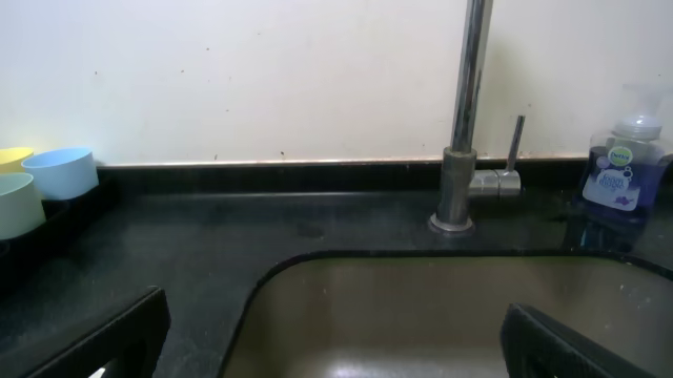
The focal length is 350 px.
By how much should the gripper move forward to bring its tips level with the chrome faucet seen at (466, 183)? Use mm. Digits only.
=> 271
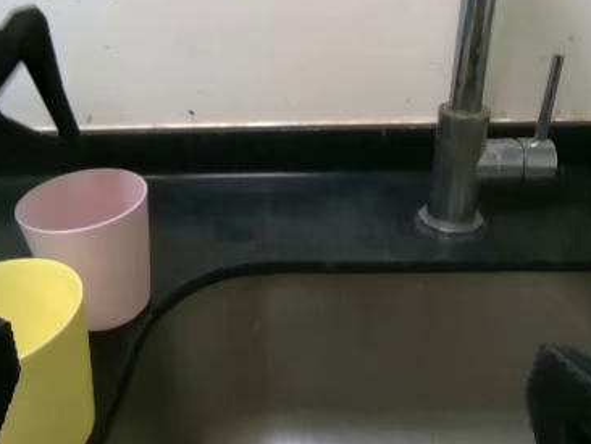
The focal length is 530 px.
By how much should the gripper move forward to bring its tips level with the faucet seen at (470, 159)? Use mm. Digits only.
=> 271
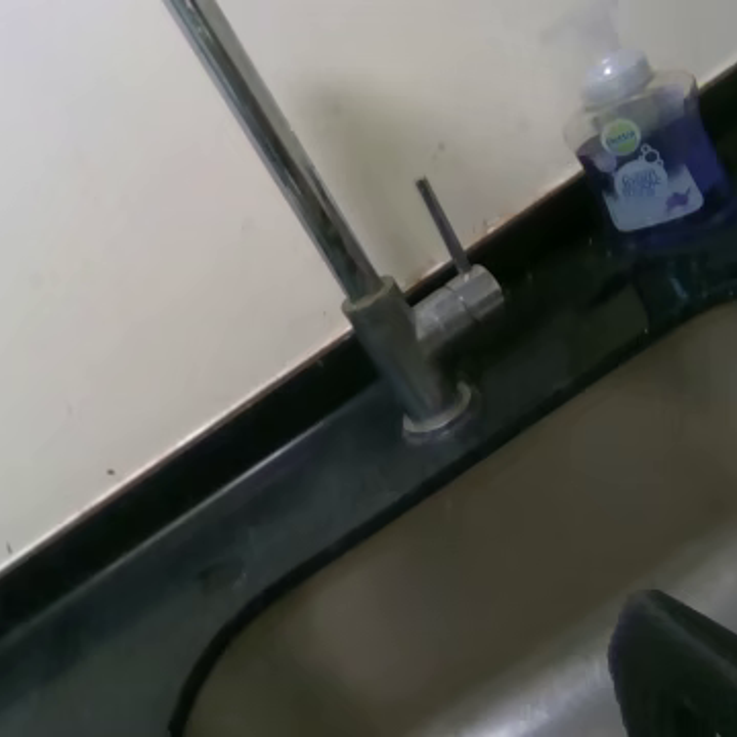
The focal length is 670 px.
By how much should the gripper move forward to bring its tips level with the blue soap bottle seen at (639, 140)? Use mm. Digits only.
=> 369
